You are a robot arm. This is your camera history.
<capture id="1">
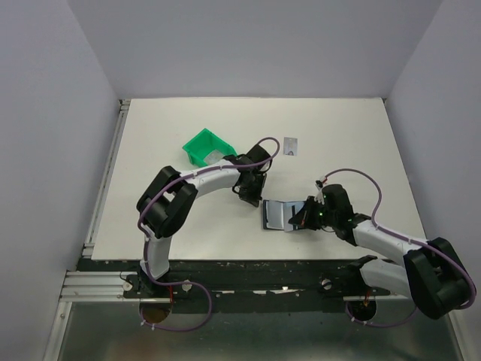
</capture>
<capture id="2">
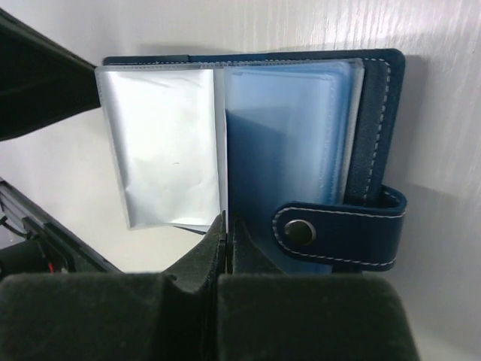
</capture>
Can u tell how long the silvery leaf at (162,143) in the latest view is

3.6 inches.

